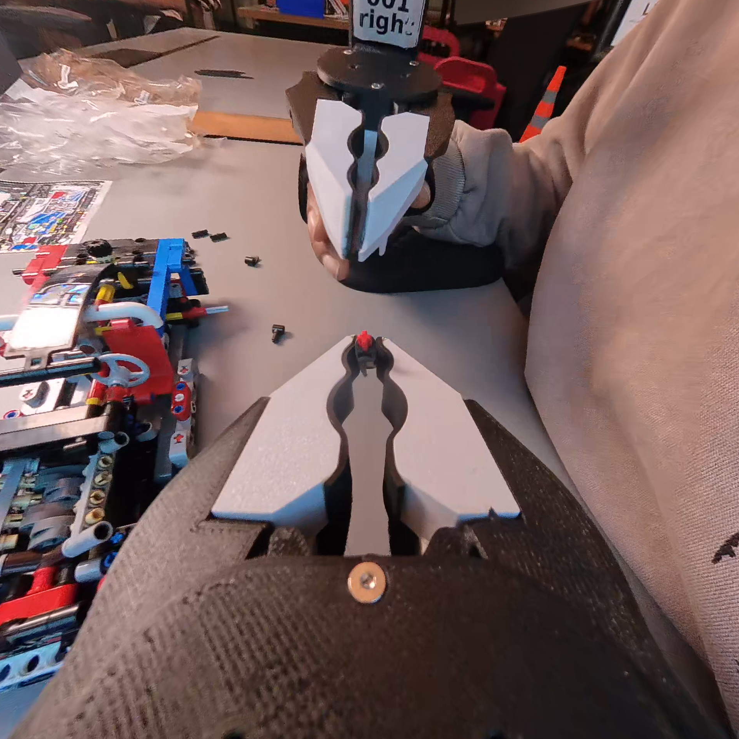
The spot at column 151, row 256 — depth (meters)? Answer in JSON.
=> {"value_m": 0.220}
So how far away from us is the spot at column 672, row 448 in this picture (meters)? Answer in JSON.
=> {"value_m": 0.141}
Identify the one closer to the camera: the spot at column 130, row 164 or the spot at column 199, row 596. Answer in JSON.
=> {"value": "spot at column 199, row 596"}
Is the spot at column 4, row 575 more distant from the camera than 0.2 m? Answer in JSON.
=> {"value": false}
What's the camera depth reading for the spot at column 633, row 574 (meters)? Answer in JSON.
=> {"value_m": 0.159}
